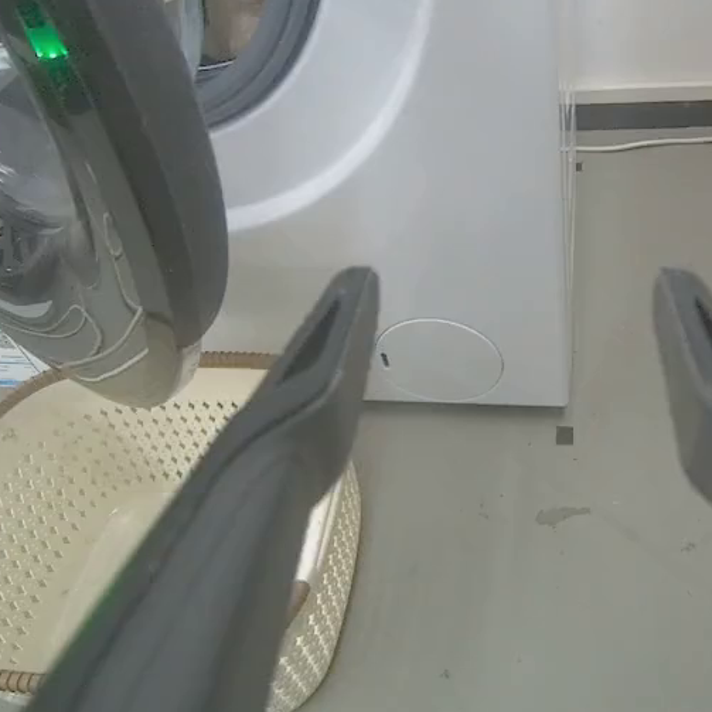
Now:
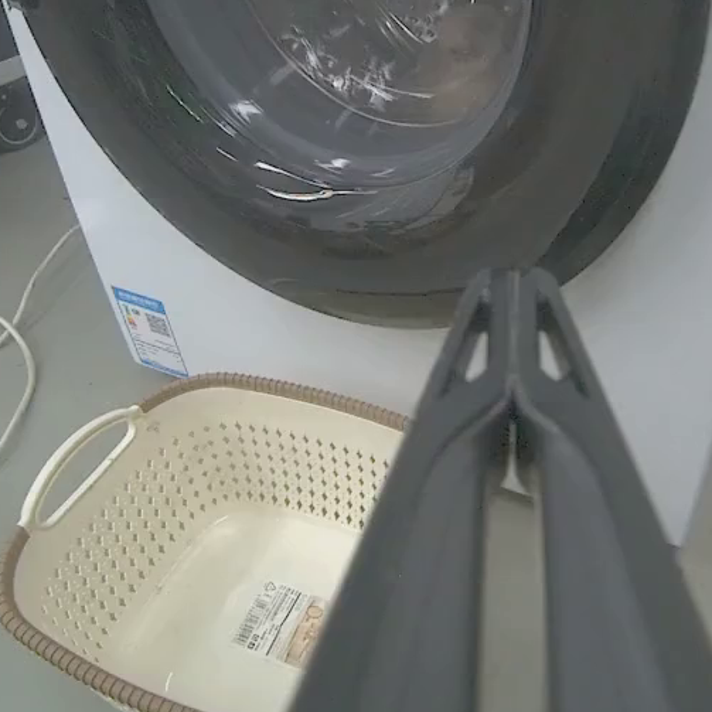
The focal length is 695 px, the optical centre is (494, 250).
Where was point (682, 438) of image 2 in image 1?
[534, 302]
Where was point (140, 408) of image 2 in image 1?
out of view
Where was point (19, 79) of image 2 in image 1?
out of view
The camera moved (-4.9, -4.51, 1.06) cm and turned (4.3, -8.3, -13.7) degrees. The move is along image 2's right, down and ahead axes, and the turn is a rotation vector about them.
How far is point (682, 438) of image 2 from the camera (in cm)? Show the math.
In image 1: (534, 302)
Lens distortion: small
With the camera's turn undone = (534, 302) rotated by (-4.3, 8.3, 13.7) degrees = (616, 376)
Shift in x = 616 - 682 = -66 px
Pixels from centre = 616 - 494 = 122 px
Depth = (focal length * move right - pixels from centre * move ahead) / shift = (695 * (-4.9) - 122 * 1.06) / (-66) = (-3405.5 - 129.32) / (-66) = -3534.82 / (-66) = 53.6 cm
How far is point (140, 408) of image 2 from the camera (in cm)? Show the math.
In image 1: out of view, so can't triangulate
Estimated depth ~ 56.5 cm
